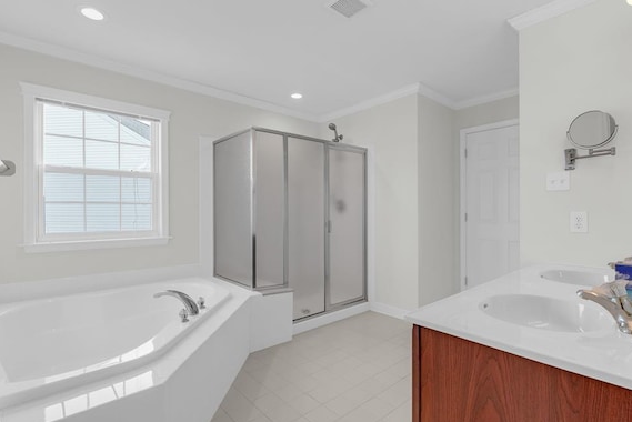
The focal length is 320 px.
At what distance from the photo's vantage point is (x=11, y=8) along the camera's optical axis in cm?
206

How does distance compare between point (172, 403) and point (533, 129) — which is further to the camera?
point (533, 129)

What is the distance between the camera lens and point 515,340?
0.86 metres

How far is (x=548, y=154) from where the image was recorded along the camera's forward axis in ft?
6.63

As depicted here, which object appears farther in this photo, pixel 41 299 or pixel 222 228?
pixel 222 228

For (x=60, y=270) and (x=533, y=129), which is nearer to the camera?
(x=533, y=129)

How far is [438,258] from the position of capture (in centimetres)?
361

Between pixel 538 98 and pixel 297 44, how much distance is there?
1756 millimetres

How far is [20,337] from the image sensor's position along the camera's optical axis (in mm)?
2161

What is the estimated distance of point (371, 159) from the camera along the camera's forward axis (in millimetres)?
3829

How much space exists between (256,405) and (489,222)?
9.91 ft

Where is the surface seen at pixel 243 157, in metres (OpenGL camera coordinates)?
(-0.68, 0.51, -3.00)

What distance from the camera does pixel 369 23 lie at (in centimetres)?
223

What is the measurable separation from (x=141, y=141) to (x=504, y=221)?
379 centimetres

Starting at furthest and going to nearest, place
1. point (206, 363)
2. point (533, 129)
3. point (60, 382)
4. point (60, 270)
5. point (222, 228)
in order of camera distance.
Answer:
1. point (222, 228)
2. point (60, 270)
3. point (533, 129)
4. point (206, 363)
5. point (60, 382)

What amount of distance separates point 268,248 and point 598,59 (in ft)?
8.78

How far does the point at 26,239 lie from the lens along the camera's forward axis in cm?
242

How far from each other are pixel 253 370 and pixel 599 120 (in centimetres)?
270

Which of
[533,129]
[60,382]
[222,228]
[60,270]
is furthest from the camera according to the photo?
[222,228]

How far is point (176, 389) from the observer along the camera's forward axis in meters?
1.41

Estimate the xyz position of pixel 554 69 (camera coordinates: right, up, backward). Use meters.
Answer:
(1.51, 0.89, -2.00)

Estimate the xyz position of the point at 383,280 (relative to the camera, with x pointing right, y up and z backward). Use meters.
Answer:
(0.79, -0.81, -3.70)

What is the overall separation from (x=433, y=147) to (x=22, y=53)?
12.3 feet
